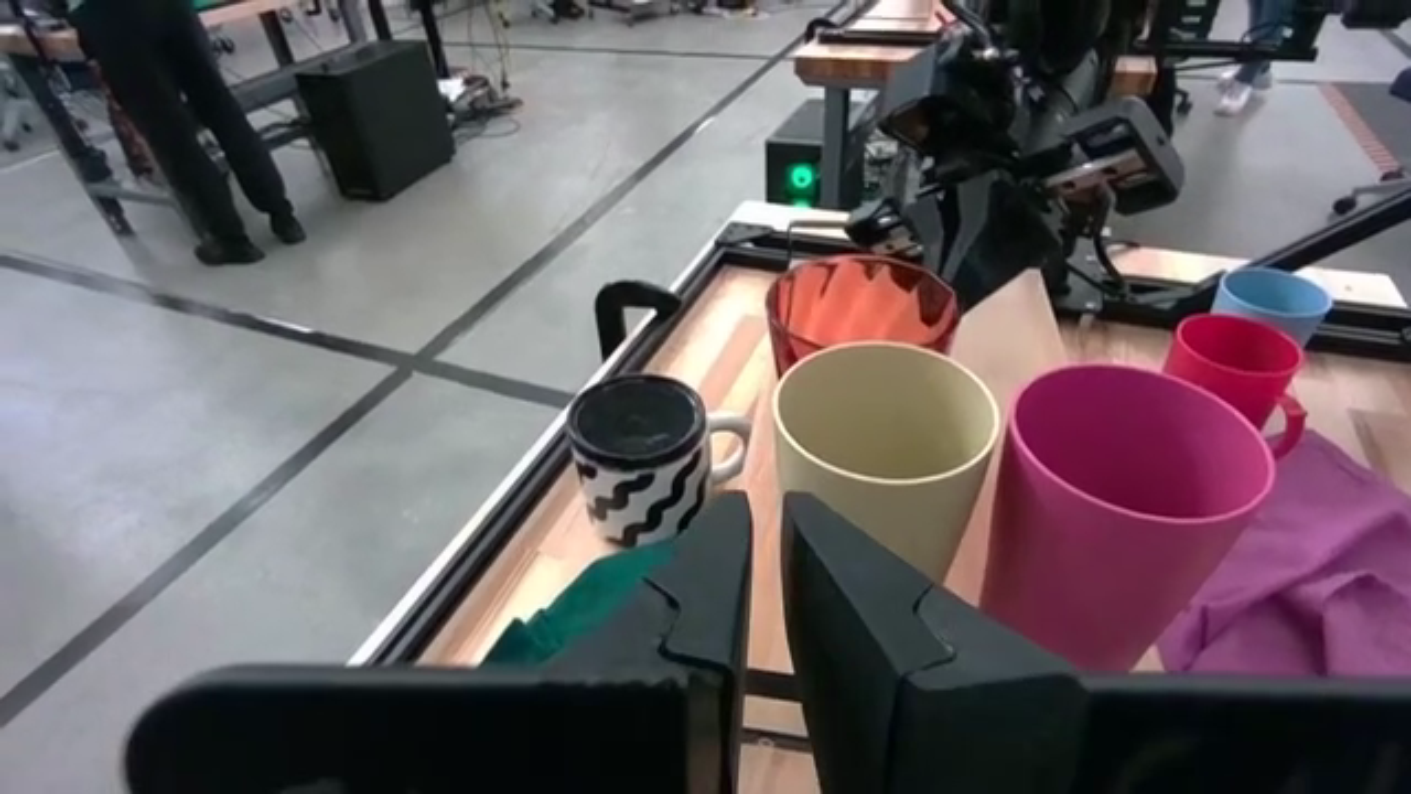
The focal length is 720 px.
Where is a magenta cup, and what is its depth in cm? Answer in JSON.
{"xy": [1134, 486], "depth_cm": 26.4}
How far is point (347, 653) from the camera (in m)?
1.478
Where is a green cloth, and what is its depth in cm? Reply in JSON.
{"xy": [589, 598], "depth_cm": 45.1}
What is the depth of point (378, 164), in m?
3.228
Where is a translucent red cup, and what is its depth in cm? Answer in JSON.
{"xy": [849, 298], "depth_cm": 36.2}
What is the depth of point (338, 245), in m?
2.986
